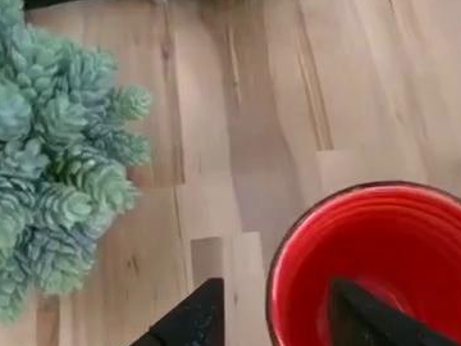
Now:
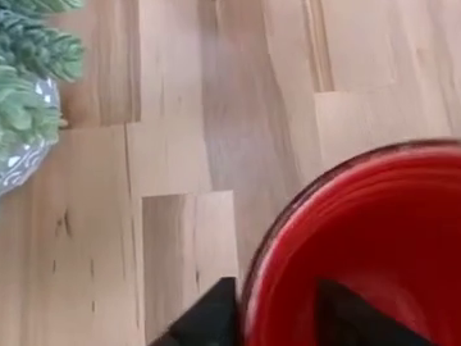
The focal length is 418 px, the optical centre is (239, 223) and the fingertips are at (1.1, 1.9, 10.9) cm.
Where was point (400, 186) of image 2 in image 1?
[370, 210]
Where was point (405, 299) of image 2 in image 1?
[396, 296]
